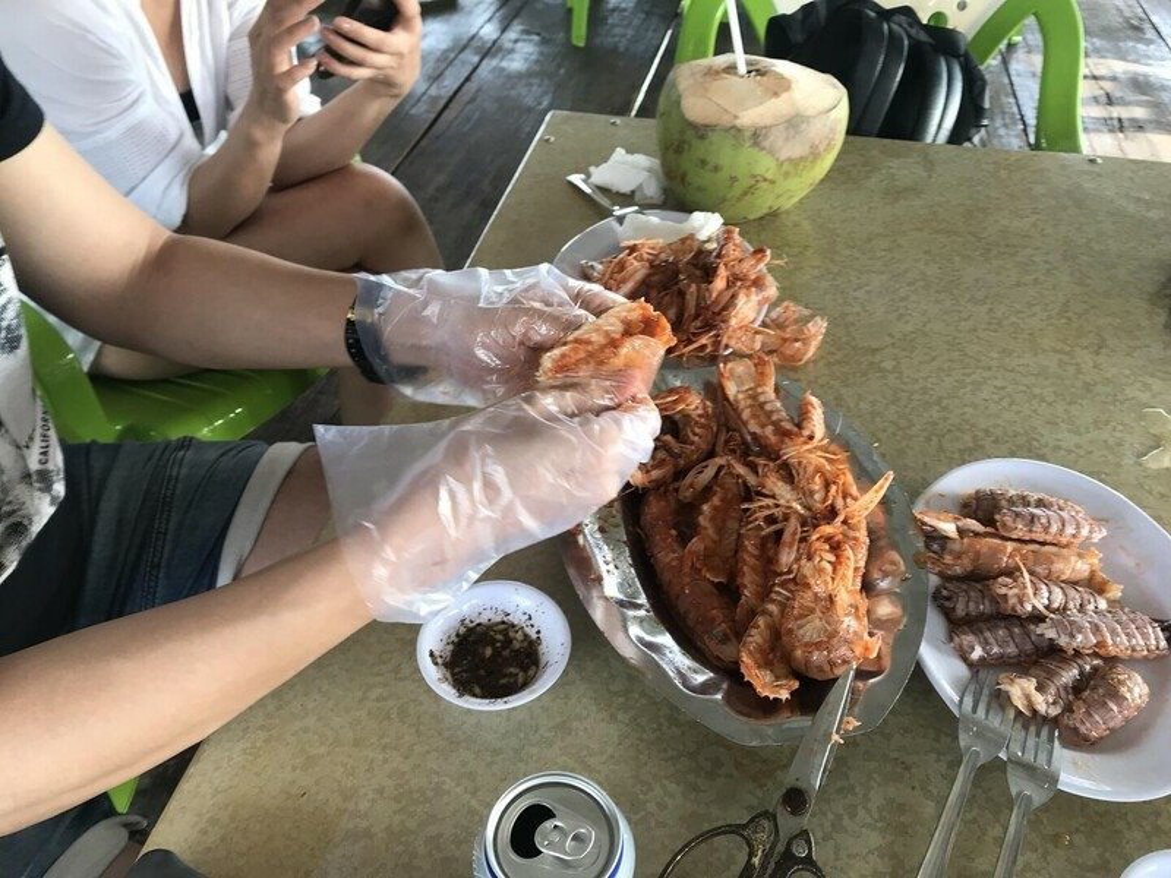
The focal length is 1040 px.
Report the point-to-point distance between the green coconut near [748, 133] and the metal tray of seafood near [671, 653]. 45.1cm.
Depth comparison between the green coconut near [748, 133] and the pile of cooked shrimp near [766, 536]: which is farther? The green coconut.
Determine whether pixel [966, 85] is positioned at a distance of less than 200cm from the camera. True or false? True.
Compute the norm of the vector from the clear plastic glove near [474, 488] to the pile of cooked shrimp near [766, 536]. 19.3cm.
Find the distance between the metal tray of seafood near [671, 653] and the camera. 57.1cm.
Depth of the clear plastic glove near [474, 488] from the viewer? 54.9cm.
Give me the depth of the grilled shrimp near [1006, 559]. 60.9cm.
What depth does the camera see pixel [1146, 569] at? 62.4cm.
